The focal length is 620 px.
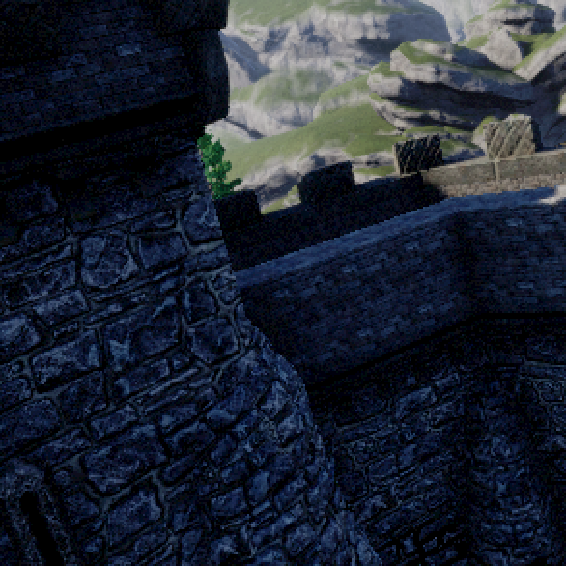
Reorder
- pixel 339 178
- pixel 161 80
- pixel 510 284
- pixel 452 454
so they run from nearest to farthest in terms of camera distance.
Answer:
pixel 161 80, pixel 510 284, pixel 452 454, pixel 339 178

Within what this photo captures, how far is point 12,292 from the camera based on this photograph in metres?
8.62

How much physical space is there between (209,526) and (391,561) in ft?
23.4

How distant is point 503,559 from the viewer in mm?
15655

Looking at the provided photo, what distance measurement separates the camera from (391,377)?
48.2 feet

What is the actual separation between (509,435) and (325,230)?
6997 millimetres

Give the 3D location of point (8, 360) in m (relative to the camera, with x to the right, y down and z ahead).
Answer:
(-3.51, 0.91, 8.78)

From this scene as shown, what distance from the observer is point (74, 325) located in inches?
359

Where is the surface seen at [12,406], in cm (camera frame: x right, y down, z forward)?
(-348, 152, 892)

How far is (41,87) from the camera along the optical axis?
307 inches

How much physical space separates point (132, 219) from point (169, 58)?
236cm

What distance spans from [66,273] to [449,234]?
816cm

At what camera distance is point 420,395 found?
49.4 ft

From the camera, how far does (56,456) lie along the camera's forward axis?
9357 mm

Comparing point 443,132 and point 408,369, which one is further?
point 443,132

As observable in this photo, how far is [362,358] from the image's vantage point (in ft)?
45.2

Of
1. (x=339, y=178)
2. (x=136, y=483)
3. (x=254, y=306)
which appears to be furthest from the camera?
(x=339, y=178)

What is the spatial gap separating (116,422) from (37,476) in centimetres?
115

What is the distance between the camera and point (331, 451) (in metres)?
14.8

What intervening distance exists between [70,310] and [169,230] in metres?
1.71

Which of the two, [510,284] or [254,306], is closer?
[254,306]

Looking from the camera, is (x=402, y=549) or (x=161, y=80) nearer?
(x=161, y=80)

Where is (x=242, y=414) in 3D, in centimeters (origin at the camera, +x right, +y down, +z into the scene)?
(-59, 202, 1055)
